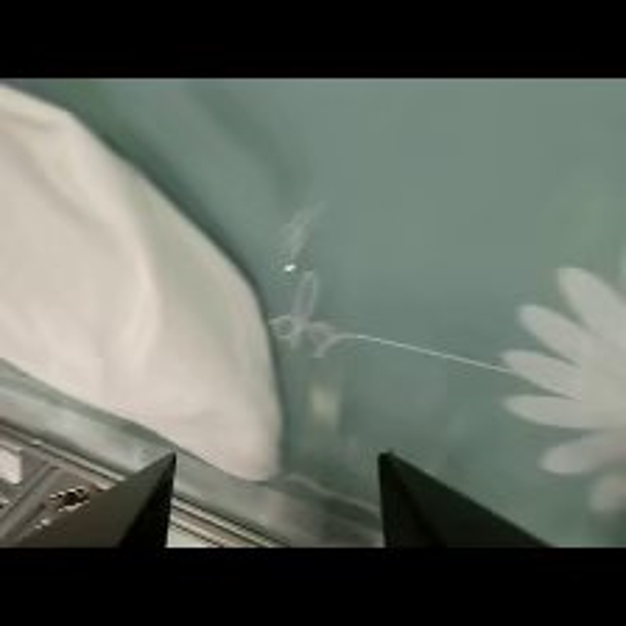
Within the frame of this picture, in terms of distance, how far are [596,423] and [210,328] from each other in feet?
0.509

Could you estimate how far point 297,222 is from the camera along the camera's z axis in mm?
238

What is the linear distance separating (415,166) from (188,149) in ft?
0.289

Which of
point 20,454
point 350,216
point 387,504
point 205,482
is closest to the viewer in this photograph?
point 387,504

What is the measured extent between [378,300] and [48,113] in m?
0.146

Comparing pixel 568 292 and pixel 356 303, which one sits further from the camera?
pixel 356 303

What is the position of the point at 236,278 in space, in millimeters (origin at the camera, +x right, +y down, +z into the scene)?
(-15, -30, 270)

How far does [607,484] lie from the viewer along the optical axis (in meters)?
0.238

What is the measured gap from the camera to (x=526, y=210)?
0.629 ft

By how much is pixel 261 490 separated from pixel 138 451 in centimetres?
11.3

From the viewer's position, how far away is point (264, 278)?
0.871 ft

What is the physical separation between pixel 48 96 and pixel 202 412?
0.152 meters

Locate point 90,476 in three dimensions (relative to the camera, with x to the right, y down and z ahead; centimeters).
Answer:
(-14.6, 10.3, 51.8)

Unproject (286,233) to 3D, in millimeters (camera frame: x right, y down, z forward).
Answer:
(6, -44, 244)

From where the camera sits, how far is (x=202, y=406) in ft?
1.006

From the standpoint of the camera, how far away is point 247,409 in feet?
1.015

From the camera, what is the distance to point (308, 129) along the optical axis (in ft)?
0.695

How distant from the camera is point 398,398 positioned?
0.269m

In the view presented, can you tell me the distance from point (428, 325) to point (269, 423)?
112mm

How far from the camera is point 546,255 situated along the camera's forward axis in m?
0.197

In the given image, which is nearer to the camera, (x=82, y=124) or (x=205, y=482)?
(x=82, y=124)

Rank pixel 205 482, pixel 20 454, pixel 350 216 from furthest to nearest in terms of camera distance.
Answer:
pixel 20 454
pixel 205 482
pixel 350 216

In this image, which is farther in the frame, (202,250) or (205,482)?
(205,482)
